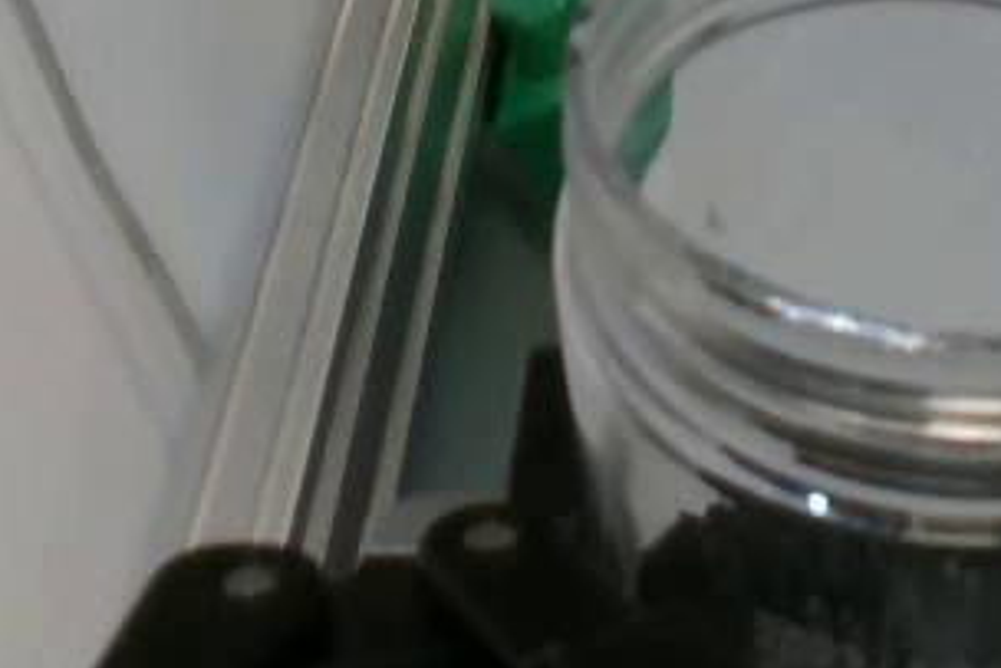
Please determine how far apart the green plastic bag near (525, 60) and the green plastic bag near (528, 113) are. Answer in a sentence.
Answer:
I'd say 1.0 inches.
